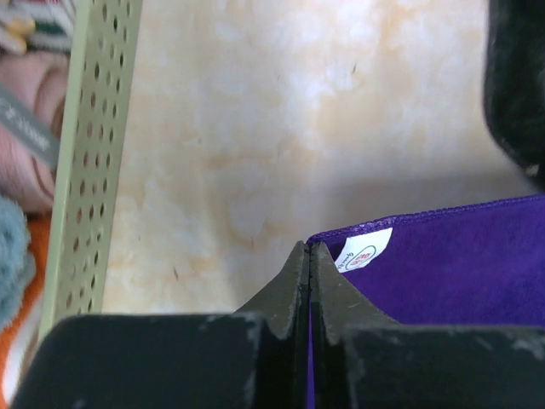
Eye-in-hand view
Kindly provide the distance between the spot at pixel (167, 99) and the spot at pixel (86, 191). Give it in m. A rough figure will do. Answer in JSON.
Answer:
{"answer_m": 0.08}
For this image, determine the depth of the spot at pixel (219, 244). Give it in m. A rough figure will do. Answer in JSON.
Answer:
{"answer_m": 0.26}
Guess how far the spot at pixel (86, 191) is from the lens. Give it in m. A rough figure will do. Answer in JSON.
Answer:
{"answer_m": 0.20}
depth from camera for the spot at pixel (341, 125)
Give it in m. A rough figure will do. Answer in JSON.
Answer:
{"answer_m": 0.25}
